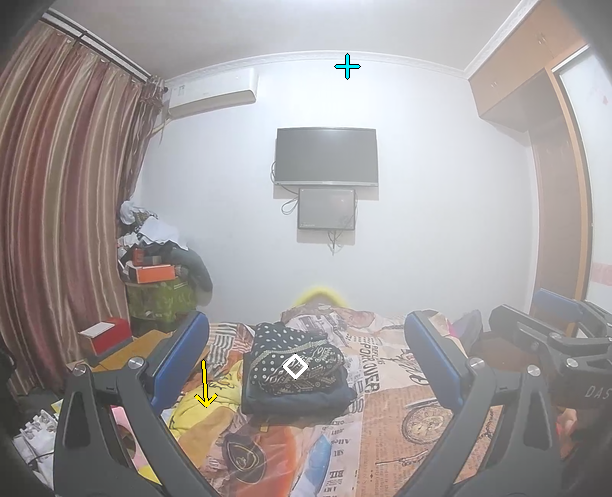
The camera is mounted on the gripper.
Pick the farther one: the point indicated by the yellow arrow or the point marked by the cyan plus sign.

Comparing how far the point indicated by the yellow arrow and the point marked by the cyan plus sign are from the camera, the farther is the point marked by the cyan plus sign.

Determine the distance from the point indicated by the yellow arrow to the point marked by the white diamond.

The point marked by the white diamond lies at a distance from the point indicated by the yellow arrow of about 0.8ft.

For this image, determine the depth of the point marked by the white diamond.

The distance between the lens and the point marked by the white diamond is 1.5ft.

